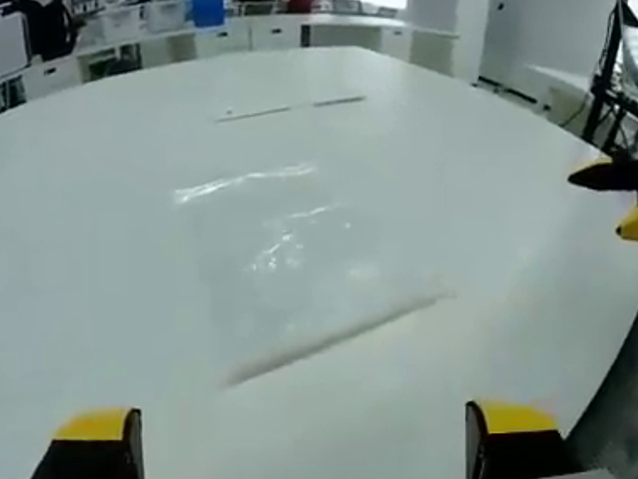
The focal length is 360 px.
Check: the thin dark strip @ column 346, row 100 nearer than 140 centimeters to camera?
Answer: Yes
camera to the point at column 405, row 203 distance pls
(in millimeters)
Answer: About 370 millimeters
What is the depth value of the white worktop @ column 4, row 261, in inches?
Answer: About 10.2 inches
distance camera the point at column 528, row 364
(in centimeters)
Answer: About 21.8 centimeters
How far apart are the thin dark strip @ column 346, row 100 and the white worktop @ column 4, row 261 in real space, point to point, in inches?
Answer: About 24.1 inches
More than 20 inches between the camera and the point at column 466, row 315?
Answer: No
